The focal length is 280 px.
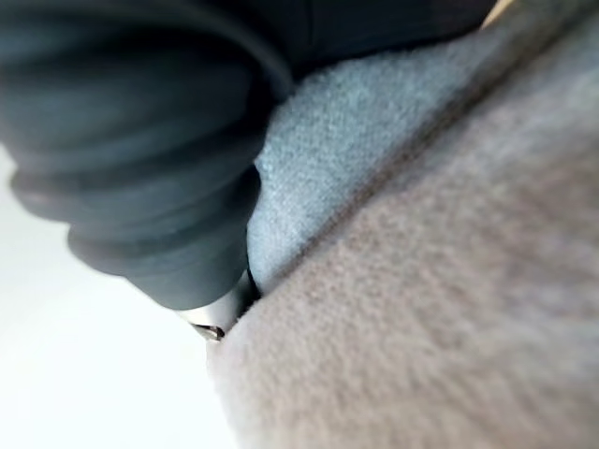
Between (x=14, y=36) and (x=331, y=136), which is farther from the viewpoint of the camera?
(x=331, y=136)

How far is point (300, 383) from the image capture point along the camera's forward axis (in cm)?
6.7

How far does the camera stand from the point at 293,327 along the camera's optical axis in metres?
0.073

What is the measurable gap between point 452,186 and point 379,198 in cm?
1.6

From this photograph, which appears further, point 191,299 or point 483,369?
point 191,299

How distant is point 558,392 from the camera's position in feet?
0.105

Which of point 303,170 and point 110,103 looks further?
point 303,170

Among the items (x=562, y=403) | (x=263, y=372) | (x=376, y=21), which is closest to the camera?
(x=562, y=403)

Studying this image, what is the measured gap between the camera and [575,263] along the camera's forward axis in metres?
0.034

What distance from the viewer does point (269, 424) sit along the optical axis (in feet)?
0.234

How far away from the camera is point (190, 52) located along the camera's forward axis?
0.152 feet

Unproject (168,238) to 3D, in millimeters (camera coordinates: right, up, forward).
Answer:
(-30, -1, 69)

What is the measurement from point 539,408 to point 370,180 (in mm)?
48

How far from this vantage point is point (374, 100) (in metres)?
0.061

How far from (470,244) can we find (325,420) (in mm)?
44

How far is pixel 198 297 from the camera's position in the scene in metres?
0.086

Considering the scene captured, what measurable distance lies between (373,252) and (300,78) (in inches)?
1.63

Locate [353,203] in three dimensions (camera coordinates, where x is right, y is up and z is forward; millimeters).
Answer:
(15, 8, 68)

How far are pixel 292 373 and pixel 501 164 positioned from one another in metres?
0.062

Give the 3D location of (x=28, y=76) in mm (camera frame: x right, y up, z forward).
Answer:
(-39, 24, 41)

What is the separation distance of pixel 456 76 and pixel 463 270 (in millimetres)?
37

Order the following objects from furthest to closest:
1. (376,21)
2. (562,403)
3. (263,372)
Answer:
(263,372) > (376,21) > (562,403)

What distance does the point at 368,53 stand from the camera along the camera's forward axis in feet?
0.192
